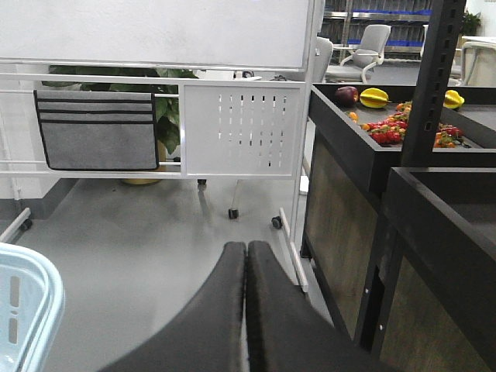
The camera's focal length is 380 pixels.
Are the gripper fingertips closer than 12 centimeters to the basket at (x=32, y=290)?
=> No
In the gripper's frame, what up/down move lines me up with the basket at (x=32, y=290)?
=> 14.0 centimeters down
